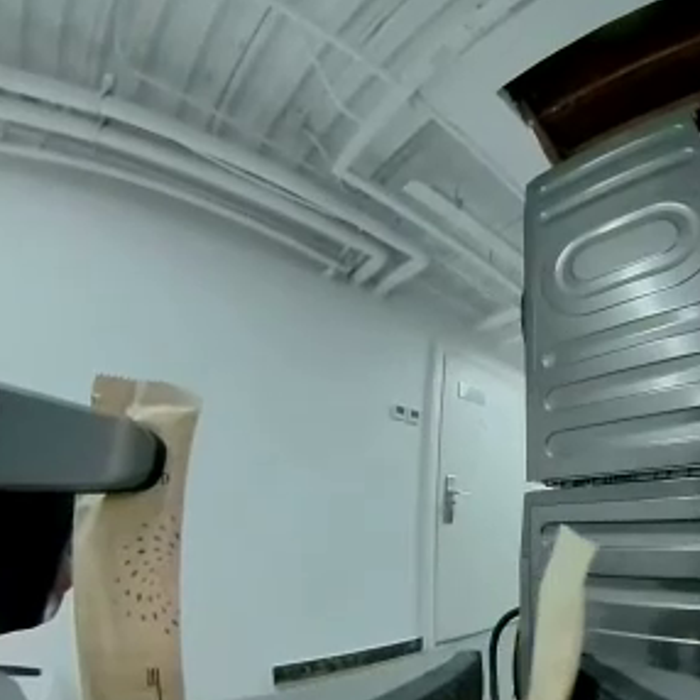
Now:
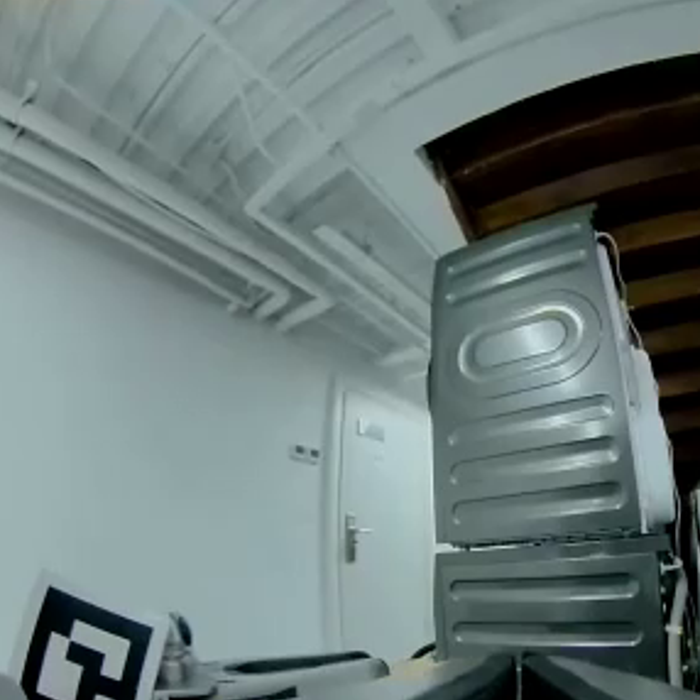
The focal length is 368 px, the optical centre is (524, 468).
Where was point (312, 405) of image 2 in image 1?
[411, 367]
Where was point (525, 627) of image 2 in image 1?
[631, 582]
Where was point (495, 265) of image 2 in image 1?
[591, 177]
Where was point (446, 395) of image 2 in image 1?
[541, 314]
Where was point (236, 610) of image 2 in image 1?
[332, 575]
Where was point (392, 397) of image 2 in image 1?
[493, 361]
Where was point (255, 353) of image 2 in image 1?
[353, 318]
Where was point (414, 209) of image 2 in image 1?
[504, 156]
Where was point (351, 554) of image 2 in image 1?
[449, 515]
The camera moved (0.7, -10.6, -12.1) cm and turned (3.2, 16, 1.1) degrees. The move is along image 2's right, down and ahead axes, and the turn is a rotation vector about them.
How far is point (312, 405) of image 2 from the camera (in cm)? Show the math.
Match in image 1: (411, 367)
Lens distortion: too large to triangulate
Depth by eye ~ 214.3 cm
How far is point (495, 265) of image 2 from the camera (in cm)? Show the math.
Match in image 1: (591, 177)
Lens distortion: too large to triangulate
Depth by eye ~ 89.6 cm
